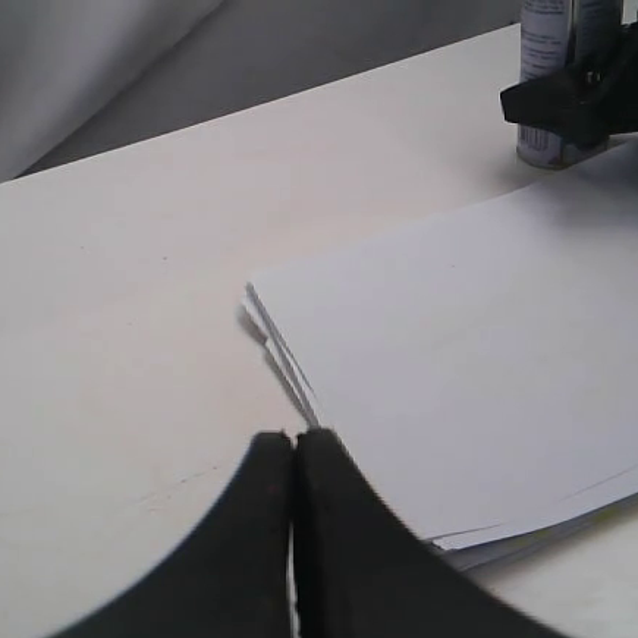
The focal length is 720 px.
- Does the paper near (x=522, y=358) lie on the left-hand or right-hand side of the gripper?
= right
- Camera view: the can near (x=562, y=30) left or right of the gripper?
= right
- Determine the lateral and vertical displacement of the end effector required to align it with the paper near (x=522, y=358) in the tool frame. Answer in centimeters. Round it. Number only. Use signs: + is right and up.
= 11, -7
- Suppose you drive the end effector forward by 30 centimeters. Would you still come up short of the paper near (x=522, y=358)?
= nope
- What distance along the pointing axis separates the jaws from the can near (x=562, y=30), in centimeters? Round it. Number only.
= 38
